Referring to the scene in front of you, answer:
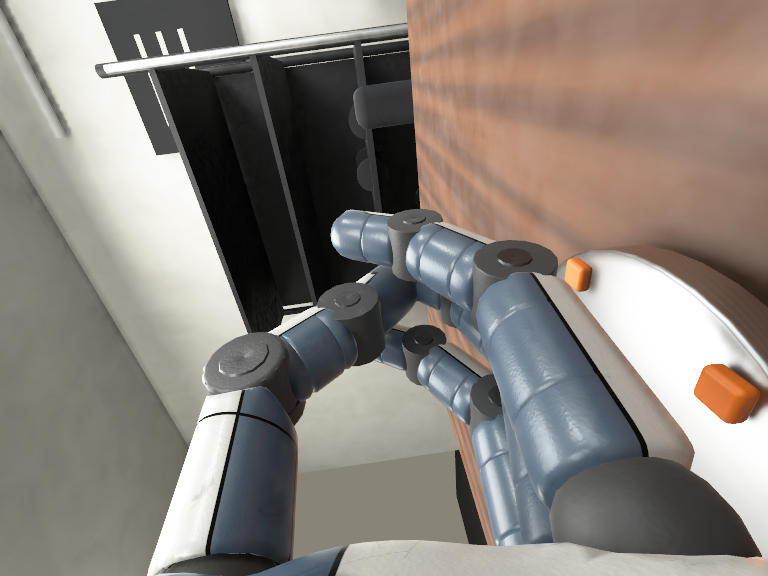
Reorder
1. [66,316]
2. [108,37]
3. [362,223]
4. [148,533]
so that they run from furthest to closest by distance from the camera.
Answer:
1. [148,533]
2. [66,316]
3. [108,37]
4. [362,223]

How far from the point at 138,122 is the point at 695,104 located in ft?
10.89

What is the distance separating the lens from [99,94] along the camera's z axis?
8.185 ft

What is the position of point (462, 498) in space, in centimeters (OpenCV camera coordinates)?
(128.3, 344.1, 582.4)

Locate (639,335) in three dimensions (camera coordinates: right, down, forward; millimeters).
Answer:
(91, 17, 127)

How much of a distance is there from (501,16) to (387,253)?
0.809ft

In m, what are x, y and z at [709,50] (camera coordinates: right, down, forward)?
(0.101, -0.074, 0.110)

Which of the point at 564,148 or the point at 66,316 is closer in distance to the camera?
the point at 564,148

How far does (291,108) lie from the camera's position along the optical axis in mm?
2286

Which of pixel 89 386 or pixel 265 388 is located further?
pixel 89 386

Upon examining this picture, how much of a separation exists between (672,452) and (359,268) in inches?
115.93

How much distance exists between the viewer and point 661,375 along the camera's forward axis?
12.0 centimetres

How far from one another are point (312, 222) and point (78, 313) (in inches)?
87.69

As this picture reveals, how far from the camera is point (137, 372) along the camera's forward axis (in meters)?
3.58

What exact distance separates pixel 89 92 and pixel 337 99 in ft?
5.75

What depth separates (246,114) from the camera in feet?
7.75

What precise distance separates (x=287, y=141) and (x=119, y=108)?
1.52 meters

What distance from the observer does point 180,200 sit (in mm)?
2883

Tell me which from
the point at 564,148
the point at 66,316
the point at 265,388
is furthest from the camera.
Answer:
the point at 66,316

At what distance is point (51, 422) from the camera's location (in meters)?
2.62

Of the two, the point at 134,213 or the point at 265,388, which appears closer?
the point at 265,388

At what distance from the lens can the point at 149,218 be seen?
2.93 metres

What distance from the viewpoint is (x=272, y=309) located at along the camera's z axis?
2.77 m
